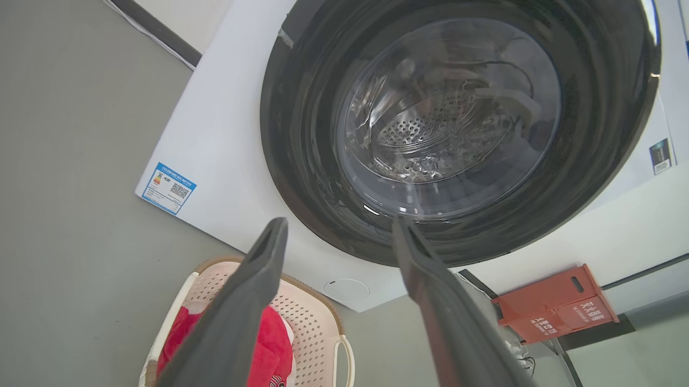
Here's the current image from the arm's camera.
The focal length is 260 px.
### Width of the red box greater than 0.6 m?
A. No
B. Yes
A

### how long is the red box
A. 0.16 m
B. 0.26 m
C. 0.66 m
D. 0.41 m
D

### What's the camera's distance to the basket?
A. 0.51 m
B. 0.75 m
A

